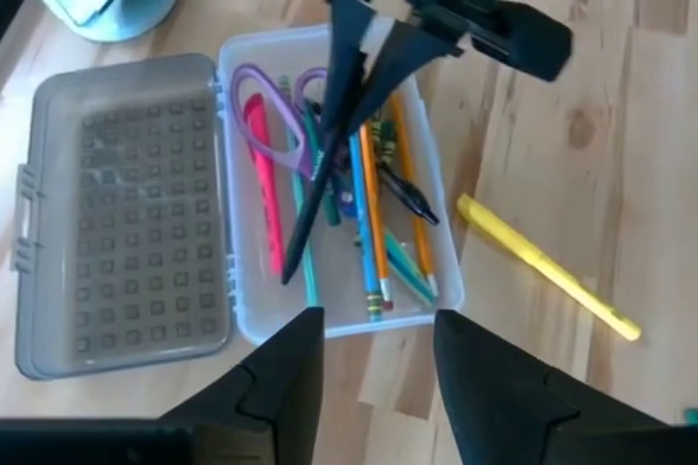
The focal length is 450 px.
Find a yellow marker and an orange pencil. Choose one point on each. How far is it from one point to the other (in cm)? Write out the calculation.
Yellow marker: pixel (477, 215), depth ≈ 29.5 cm
Orange pencil: pixel (372, 183), depth ≈ 29.0 cm
Difference across the image ≈ 7.1 cm
Depth difference = 29.5 − 29.0 = 0.5 cm
Total distance = √(difference across the image² + depth difference²) = √(7.1² + 0.5²) = 7.1 cm
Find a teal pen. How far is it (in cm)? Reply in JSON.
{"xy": [307, 265], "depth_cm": 29.6}
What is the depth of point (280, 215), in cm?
31.0
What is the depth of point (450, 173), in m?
0.318
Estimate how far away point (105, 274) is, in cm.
30.5
